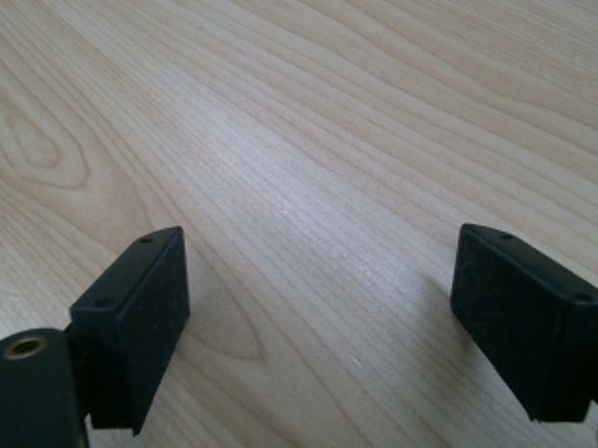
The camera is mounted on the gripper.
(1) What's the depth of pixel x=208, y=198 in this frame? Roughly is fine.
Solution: 0.12 m
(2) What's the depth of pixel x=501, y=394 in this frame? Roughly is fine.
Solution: 0.10 m
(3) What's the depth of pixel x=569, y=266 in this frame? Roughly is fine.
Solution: 0.12 m
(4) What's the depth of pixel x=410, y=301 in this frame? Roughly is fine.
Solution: 0.11 m
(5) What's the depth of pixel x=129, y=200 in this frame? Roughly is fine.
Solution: 0.12 m
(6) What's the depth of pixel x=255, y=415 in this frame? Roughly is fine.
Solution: 0.09 m
